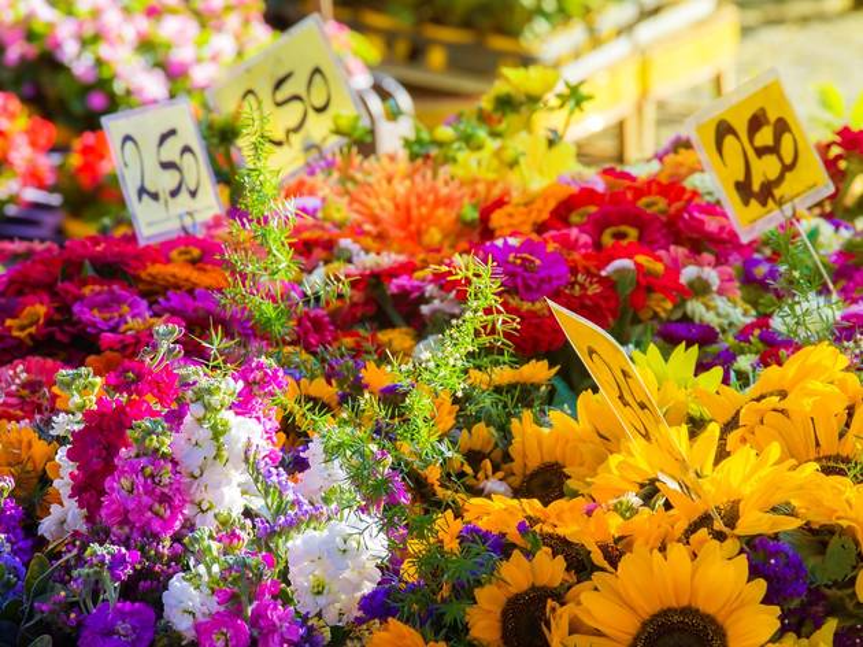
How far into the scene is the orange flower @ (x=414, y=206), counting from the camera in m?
2.30
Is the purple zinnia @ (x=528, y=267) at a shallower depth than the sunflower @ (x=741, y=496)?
No
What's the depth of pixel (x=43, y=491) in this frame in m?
1.61
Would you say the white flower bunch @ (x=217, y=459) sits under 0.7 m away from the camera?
No
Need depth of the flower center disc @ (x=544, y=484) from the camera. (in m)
1.57
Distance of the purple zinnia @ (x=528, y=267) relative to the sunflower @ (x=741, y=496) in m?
0.54
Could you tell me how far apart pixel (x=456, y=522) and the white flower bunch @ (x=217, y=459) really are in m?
0.17
